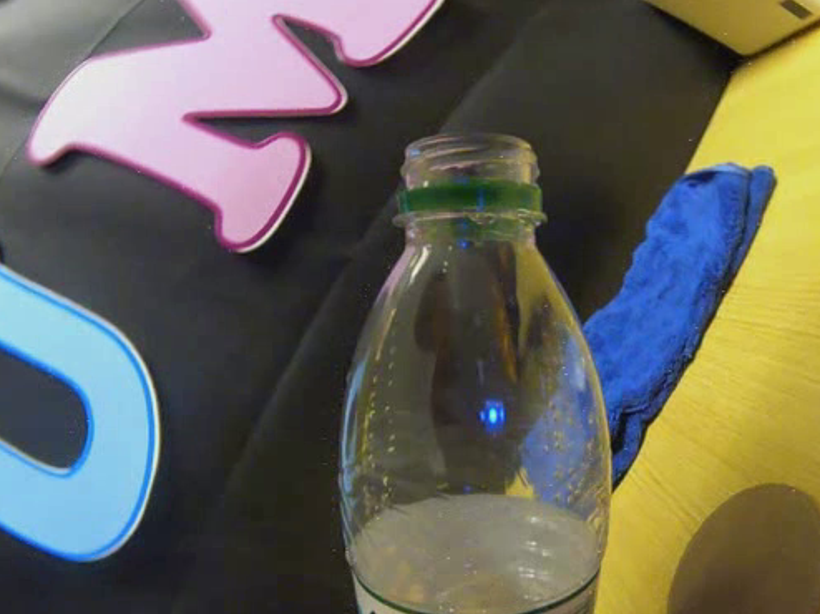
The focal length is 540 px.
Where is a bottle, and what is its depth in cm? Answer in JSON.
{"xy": [473, 455], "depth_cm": 9.0}
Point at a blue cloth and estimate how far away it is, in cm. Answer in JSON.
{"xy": [643, 331], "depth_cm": 37.1}
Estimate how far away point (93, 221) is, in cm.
35.9
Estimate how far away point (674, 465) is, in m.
0.28
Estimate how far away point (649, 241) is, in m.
0.45
